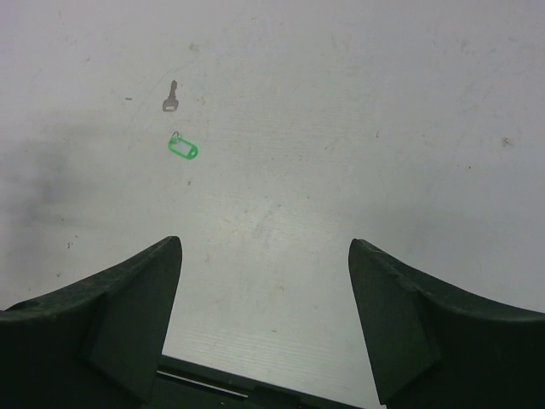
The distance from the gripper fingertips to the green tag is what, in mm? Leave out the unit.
372

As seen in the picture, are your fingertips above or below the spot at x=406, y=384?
Above.

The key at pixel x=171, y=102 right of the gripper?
Nope.

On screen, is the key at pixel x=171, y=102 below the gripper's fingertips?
Nope.

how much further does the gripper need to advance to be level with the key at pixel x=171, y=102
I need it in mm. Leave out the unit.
361

